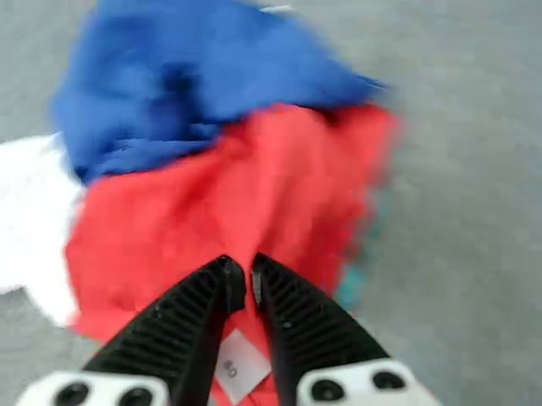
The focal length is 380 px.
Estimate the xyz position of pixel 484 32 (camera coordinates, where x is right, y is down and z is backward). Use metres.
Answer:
(0.172, -0.127, -0.296)

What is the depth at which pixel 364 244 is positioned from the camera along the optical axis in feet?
0.951

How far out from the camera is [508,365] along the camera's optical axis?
0.279 m

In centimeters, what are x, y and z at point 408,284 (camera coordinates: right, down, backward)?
(11.0, 6.4, -28.7)

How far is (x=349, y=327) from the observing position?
94 millimetres

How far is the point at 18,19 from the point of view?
1.051 feet

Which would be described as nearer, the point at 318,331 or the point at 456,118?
the point at 318,331

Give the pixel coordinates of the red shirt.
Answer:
[254,194]

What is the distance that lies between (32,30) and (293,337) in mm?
345

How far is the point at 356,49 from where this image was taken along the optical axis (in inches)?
11.77

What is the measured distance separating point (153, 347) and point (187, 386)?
0.013 meters

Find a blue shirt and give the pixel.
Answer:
[195,76]

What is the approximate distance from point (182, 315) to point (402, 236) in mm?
228

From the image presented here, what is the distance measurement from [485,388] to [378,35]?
0.274 meters

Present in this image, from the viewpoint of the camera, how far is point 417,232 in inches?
11.37

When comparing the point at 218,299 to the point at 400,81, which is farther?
the point at 400,81

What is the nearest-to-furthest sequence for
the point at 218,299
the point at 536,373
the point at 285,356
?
the point at 285,356 < the point at 218,299 < the point at 536,373

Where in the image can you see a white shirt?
(30, 211)

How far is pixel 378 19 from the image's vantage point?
299 mm

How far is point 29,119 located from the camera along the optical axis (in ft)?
1.022
